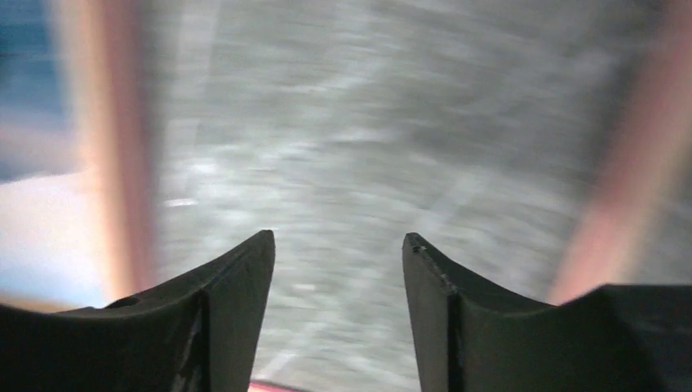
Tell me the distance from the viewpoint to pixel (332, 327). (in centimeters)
approximately 28.1 cm
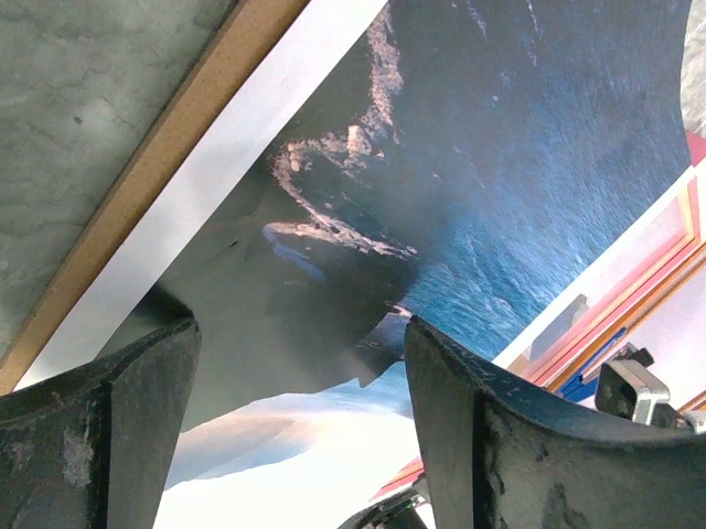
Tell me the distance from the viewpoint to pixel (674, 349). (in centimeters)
approximately 76.8 cm
